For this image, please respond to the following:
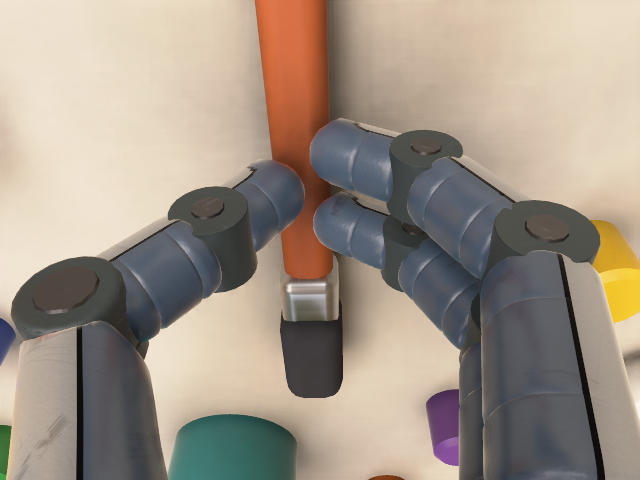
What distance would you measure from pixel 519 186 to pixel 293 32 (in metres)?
0.076

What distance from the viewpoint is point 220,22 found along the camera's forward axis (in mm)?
109

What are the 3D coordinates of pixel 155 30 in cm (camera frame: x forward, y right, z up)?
(11.0, -3.6, 4.6)

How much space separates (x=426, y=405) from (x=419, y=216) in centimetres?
14.0

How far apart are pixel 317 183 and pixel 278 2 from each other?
4.1 cm

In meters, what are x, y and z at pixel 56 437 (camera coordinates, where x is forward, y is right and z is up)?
(0.061, -0.032, -0.024)

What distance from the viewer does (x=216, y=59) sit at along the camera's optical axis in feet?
0.375

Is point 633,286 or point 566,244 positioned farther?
point 633,286

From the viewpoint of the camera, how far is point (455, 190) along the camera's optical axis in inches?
3.31

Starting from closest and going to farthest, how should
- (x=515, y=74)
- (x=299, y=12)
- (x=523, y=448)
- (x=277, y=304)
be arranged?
(x=523, y=448)
(x=299, y=12)
(x=515, y=74)
(x=277, y=304)

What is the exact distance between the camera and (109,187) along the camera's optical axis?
0.452ft

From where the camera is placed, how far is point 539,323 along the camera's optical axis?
6.1 cm

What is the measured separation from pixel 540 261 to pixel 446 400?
145 millimetres

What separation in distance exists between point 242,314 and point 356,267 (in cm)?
4.4

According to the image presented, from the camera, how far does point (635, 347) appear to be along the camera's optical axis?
18.3cm

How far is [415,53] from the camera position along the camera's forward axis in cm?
11.3

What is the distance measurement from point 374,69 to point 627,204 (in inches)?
3.25

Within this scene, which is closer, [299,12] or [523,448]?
[523,448]

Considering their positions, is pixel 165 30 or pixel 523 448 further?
pixel 165 30

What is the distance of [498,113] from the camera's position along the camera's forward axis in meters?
0.123

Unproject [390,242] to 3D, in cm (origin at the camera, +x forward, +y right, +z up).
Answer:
(10.5, 1.5, -0.1)

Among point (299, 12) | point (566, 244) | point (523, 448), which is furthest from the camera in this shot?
point (299, 12)

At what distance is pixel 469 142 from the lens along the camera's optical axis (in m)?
0.128
